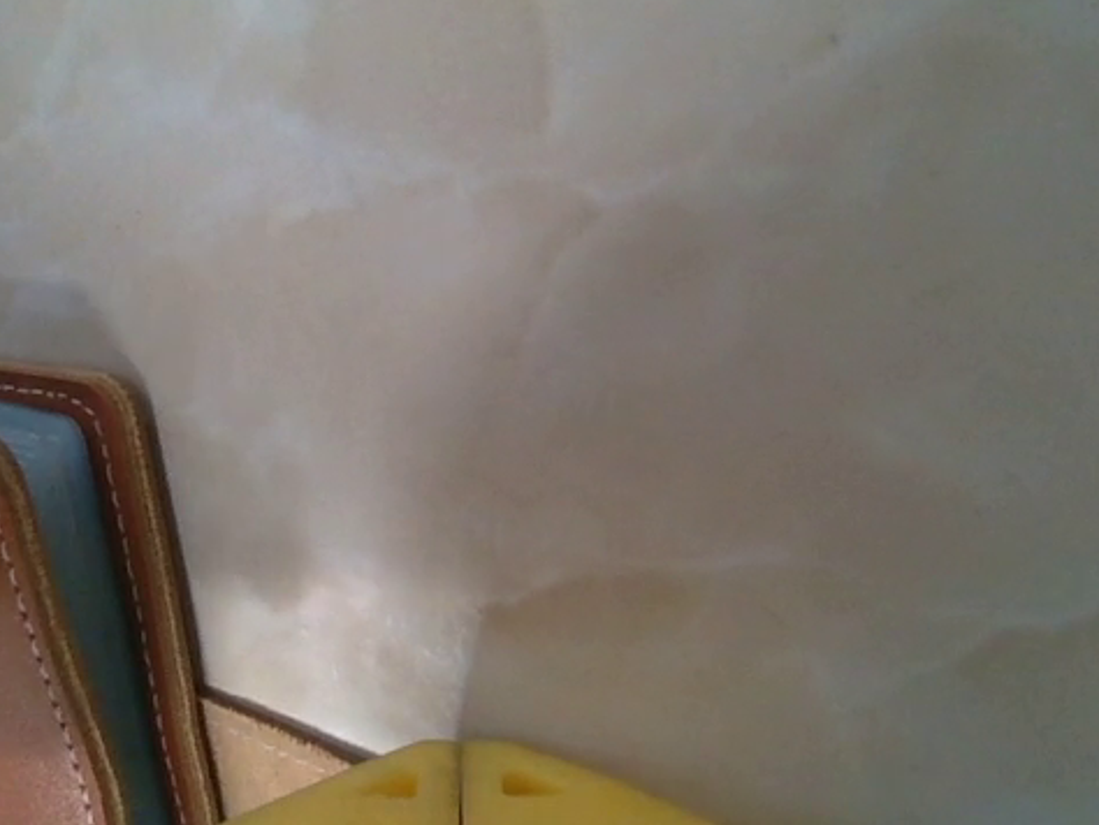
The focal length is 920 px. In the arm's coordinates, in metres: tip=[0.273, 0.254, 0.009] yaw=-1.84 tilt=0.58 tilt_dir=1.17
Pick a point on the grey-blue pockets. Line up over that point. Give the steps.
Grey-blue pockets: pixel (63, 543)
Spot straight below the gripper: (470, 775)
Offset right in the image ≈ -0.041 m
Offset up in the image ≈ 0.022 m
Image right, in the arm's axes = (cos(yaw), sin(yaw)) = (cos(-1.84), sin(-1.84)) = (-0.266, -0.964)
Image up, in the arm's axes = (-sin(yaw), cos(yaw)) = (0.964, -0.266)
Move = offset right × image right + offset up × image up = -0.041 × (-0.266, -0.964) + 0.022 × (0.964, -0.266) = (0.032, 0.034) m
Target = tip + move = (0.273, 0.254) + (0.032, 0.034) = (0.305, 0.288) m
Length of the move = √(0.032² + 0.034²) = 0.047 m
Already lined up (within 0.02 m)? 0.047 ≥ 0.02, so no
